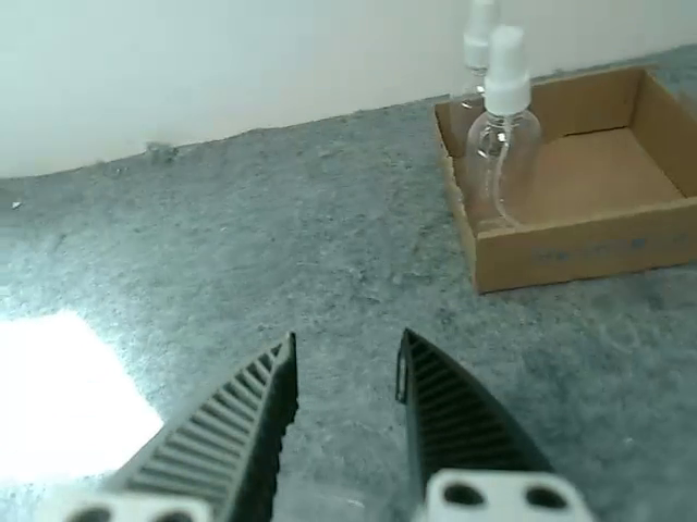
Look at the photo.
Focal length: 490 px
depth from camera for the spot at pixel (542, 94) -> approx. 0.371 m
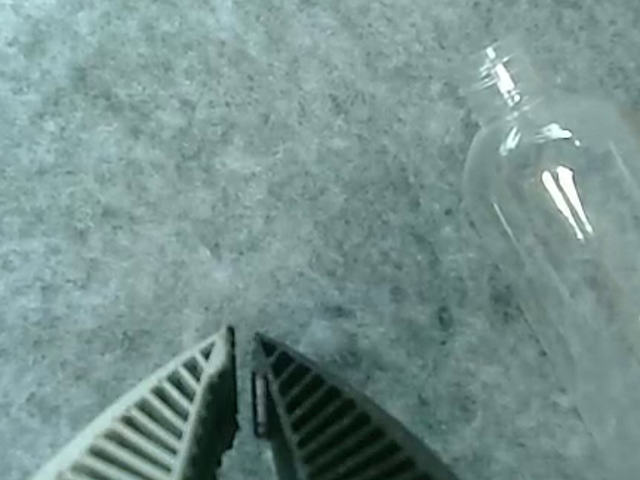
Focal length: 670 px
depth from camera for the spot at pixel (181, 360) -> approx. 0.116 m
